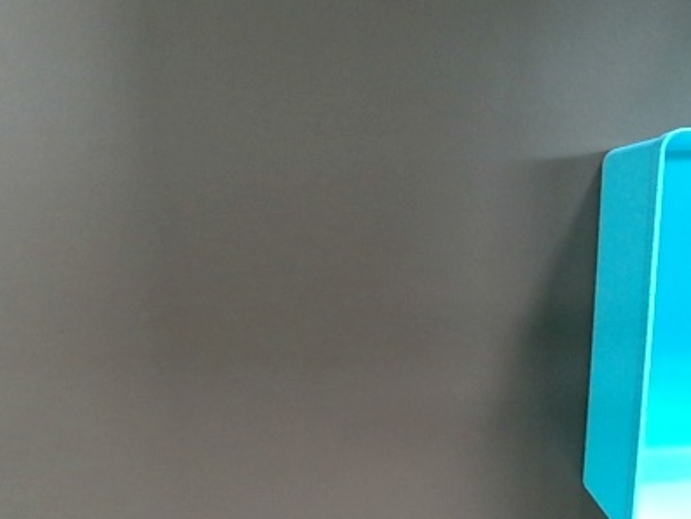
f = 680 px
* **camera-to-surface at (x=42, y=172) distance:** 53.2 centimeters
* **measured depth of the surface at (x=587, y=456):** 61.1 centimeters
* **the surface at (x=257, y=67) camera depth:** 54.4 centimeters
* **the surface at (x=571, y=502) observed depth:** 62.2 centimeters
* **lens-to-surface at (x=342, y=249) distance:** 56.9 centimeters
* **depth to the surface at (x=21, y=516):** 56.0 centimeters
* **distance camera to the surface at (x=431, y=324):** 58.5 centimeters
